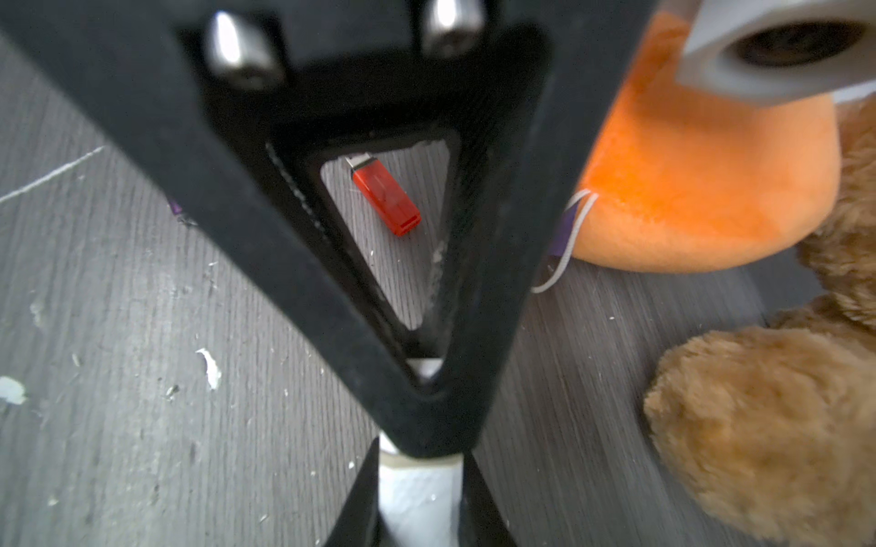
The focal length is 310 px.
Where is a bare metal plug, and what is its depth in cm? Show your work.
Location: (386, 197)
Opposite edges: (369, 202), (397, 181)
Size in pixels = √((397 - 369)² + (202 - 181)²) = 35 px
Real size ≈ 1.8 cm
Depth = focal length · real size / size in pixels = 310 · 1.8 / 35 = 15.9 cm
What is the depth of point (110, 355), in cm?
11.5
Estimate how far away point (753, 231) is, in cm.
10.3
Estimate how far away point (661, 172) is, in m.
0.10
